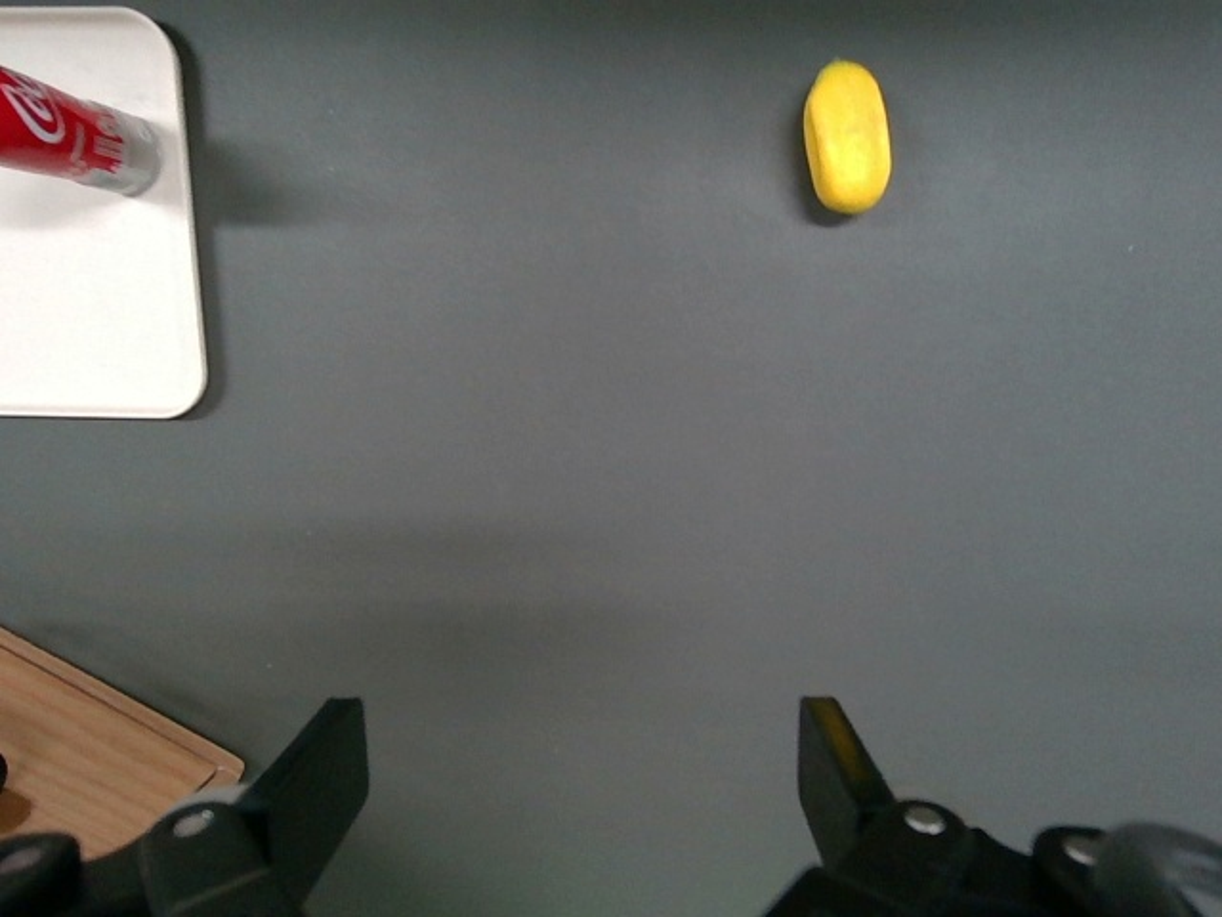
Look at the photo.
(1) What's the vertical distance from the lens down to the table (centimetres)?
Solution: 50.4 cm
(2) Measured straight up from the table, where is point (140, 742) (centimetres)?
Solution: 3.8 cm
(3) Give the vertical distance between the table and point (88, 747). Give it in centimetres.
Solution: 6.3 cm
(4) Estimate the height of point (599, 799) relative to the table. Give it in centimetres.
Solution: 0.0 cm
